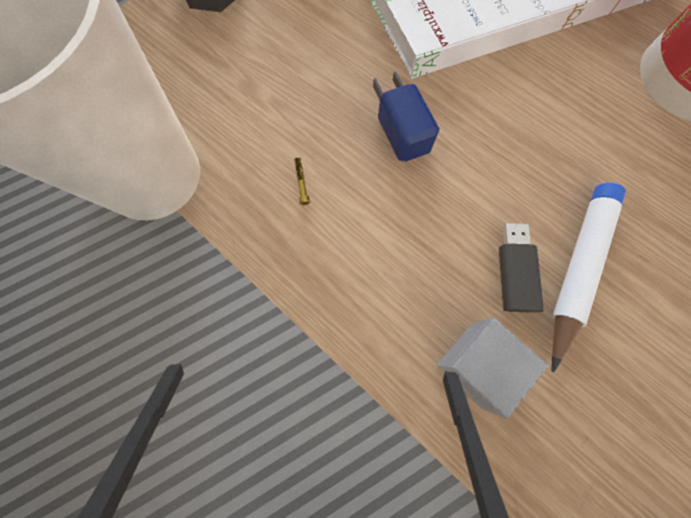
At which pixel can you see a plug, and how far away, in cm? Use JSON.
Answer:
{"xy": [519, 271], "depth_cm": 17.3}

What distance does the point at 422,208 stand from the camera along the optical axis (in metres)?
0.19

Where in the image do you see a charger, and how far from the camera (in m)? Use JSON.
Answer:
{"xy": [406, 120], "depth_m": 0.182}

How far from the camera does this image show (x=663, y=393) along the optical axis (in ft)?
0.55

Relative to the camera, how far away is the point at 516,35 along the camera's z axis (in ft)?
0.71

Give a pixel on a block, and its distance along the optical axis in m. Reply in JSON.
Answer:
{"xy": [493, 366], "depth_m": 0.143}

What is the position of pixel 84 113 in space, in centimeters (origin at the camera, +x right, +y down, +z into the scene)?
(-8.5, -4.7, 11.2)

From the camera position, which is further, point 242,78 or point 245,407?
point 242,78

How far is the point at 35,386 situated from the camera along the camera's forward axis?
170 mm

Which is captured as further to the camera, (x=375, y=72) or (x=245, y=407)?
(x=375, y=72)

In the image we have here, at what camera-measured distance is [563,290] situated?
0.566 ft

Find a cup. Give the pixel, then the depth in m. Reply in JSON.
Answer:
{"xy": [90, 109], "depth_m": 0.112}

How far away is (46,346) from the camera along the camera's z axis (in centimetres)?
17.5

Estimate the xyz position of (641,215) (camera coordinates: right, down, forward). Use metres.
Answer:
(0.164, -0.024, 0.191)

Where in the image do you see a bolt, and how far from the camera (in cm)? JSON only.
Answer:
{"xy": [301, 182], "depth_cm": 19.2}

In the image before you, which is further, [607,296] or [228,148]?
[228,148]

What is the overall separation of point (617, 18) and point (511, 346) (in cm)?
24.0

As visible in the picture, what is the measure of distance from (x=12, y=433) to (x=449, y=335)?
0.22 metres

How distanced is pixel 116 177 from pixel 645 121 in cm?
28.7

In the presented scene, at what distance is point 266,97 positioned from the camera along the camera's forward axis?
8.43 inches

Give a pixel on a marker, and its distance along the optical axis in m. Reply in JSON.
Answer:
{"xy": [585, 268], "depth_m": 0.169}

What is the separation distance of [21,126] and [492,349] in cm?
18.2

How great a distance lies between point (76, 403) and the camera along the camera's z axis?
168 millimetres
